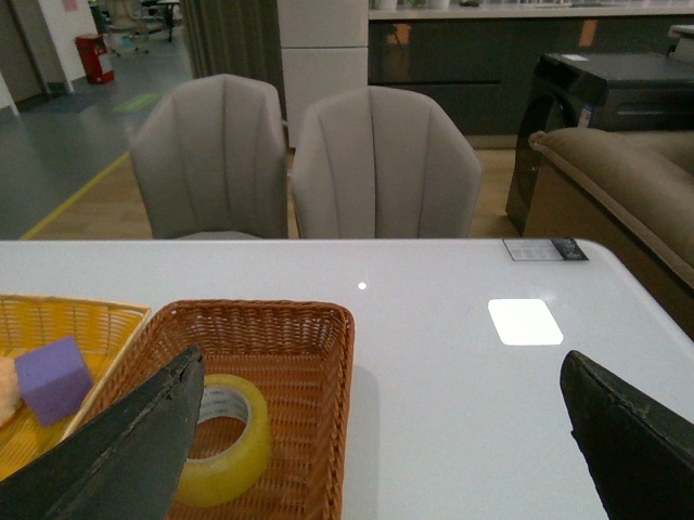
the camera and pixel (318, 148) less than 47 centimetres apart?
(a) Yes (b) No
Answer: (b)
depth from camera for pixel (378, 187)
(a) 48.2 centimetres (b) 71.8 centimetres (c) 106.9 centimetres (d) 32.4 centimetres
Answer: (c)
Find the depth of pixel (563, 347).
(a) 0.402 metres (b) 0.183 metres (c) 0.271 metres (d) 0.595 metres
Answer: (d)
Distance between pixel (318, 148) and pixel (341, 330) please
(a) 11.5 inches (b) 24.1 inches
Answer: (b)
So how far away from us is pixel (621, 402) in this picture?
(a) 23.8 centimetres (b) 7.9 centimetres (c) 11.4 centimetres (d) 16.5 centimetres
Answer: (b)
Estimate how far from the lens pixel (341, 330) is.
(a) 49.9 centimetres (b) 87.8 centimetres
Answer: (a)
